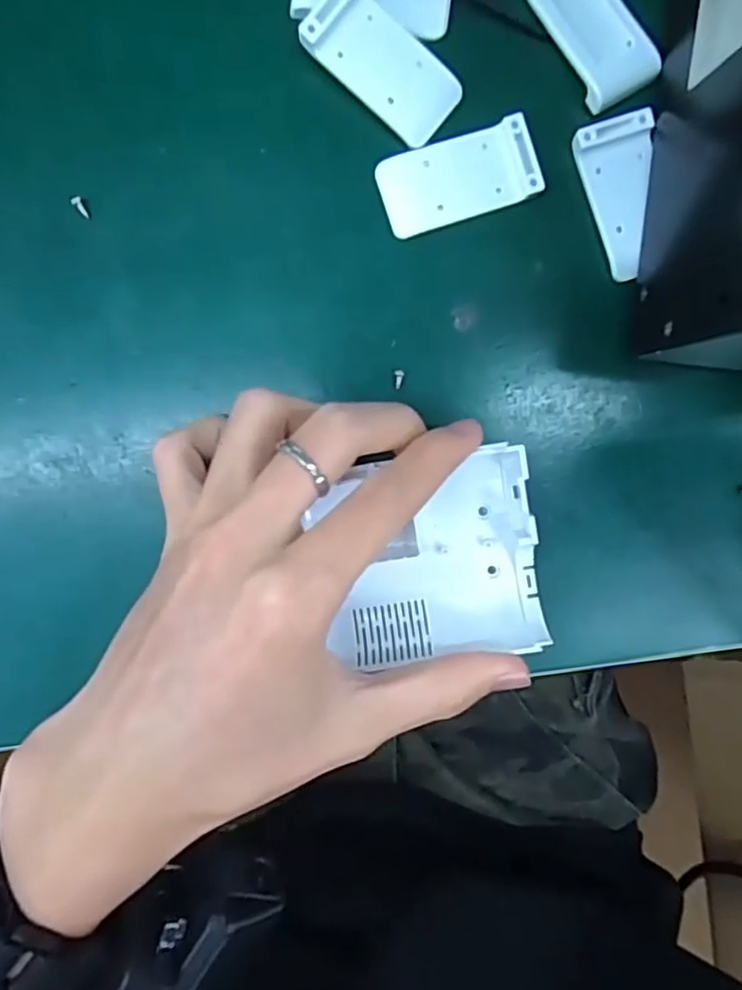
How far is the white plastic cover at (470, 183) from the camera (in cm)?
23.4
